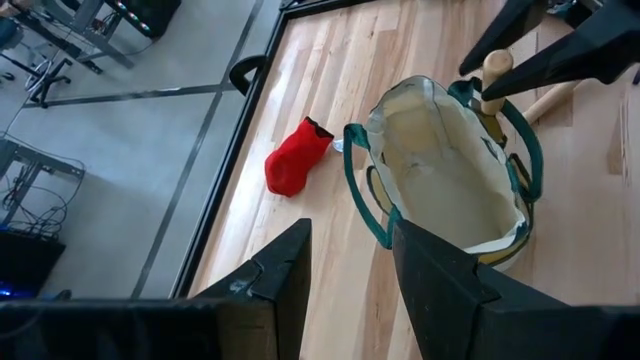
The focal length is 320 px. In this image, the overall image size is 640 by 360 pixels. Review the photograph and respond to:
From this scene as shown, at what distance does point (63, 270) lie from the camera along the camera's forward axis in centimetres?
219.3

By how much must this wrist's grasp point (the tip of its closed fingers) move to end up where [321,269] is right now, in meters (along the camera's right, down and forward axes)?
(-0.011, 0.108, 0.364)

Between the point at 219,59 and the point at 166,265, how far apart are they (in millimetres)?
1533

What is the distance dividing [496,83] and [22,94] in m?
4.900

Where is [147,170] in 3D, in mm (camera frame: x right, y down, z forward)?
(-1218, -85, 2250)

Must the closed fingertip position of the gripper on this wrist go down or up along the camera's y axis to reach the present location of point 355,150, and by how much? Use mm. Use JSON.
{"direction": "up", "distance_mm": 72}

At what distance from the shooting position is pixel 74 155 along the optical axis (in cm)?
281.1

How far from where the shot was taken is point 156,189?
2.122 metres

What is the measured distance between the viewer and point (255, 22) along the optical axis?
2427mm

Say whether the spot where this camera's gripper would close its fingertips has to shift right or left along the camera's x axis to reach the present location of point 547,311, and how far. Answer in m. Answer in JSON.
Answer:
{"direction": "right", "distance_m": 0.020}

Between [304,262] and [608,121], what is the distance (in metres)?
0.466

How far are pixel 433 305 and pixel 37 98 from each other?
4.573 metres

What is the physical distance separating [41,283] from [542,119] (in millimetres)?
2933

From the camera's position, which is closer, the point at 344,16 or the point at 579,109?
the point at 579,109

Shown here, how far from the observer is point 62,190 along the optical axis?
8.438 ft

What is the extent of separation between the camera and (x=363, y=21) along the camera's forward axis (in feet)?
2.137

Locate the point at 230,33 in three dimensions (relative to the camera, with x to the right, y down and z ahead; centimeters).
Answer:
(-71.5, -116.6, 251.8)

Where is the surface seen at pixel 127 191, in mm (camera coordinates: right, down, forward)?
(-1363, 62, 2255)

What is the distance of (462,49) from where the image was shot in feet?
1.703

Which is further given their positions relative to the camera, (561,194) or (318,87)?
(318,87)

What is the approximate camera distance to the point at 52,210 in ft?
8.028

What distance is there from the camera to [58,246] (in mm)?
2230

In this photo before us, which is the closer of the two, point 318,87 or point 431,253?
point 431,253

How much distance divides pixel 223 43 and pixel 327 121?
2290 millimetres

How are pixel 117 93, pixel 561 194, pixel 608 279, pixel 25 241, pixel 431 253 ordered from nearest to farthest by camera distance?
pixel 431 253
pixel 608 279
pixel 561 194
pixel 25 241
pixel 117 93

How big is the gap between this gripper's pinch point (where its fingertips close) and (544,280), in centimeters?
34.6

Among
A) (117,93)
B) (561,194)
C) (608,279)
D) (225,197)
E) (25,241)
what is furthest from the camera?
(117,93)
